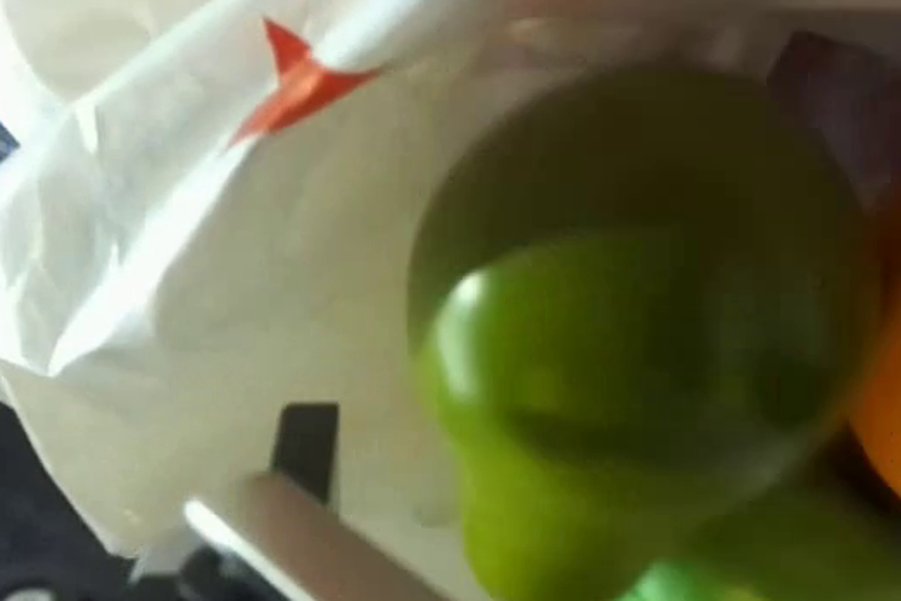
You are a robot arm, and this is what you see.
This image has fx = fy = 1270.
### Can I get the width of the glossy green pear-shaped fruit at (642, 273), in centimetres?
6.0 centimetres

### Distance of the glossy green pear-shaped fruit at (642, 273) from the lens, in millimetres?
151 millimetres

